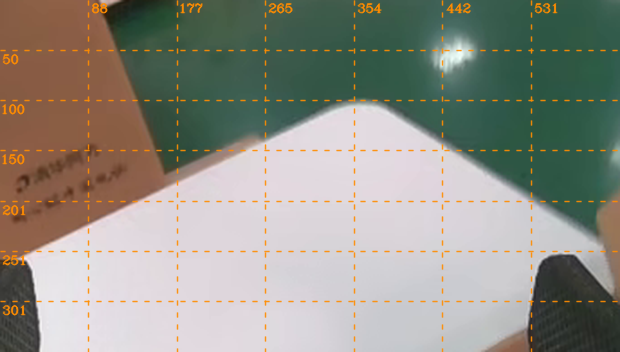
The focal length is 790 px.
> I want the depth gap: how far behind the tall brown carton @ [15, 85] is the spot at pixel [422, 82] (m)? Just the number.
0.90
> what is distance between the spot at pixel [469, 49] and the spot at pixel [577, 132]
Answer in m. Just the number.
0.56
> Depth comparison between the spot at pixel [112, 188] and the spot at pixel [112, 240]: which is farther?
spot at pixel [112, 188]
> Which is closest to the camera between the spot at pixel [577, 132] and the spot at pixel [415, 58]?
spot at pixel [577, 132]
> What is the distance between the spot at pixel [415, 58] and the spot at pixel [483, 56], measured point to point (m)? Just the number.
0.21
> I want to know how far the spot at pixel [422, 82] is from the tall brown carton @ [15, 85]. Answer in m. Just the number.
1.28
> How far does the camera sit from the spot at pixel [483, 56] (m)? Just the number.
2.43
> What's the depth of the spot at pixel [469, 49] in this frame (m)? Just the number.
2.48
